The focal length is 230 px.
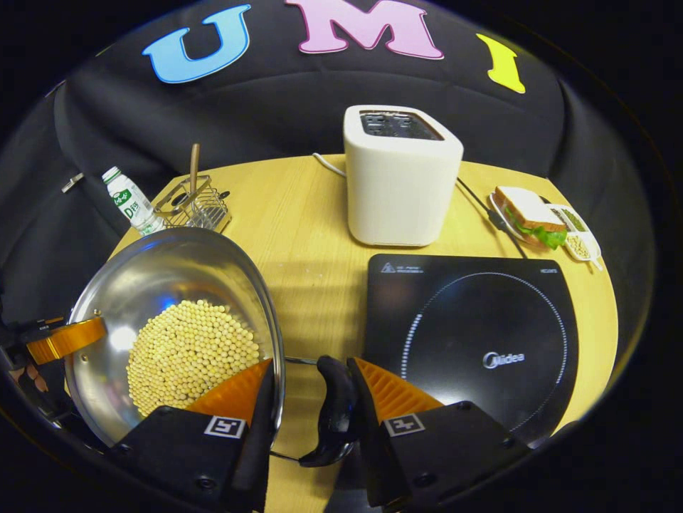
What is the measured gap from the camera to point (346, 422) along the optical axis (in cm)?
7.3

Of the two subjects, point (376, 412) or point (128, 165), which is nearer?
point (376, 412)

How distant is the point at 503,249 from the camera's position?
295 mm

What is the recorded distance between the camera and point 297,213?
1.236 ft

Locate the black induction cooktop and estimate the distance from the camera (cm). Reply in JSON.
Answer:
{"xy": [480, 335], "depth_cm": 17.8}

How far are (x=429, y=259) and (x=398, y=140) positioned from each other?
0.14 metres

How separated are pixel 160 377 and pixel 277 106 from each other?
26.71 inches

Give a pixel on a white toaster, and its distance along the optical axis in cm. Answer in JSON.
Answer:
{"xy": [399, 174], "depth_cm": 21.1}

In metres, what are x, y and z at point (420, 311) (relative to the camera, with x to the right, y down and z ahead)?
(0.076, 0.057, 0.203)

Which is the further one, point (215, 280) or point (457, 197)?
point (457, 197)

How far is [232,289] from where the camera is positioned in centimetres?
17.8

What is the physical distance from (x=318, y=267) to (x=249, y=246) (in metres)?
0.12

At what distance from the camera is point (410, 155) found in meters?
0.19

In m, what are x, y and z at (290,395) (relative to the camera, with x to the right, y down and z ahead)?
(-0.047, 0.162, 0.192)

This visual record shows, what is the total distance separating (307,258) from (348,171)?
14.2 cm

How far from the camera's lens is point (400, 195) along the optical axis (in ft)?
0.77

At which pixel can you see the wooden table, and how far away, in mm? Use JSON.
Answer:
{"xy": [296, 213], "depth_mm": 377}

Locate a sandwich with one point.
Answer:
(531, 213)

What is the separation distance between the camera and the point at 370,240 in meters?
0.31

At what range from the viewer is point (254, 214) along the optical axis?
38.6cm

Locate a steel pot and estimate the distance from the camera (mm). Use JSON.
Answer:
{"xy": [168, 271], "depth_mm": 185}

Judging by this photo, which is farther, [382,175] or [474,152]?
[474,152]
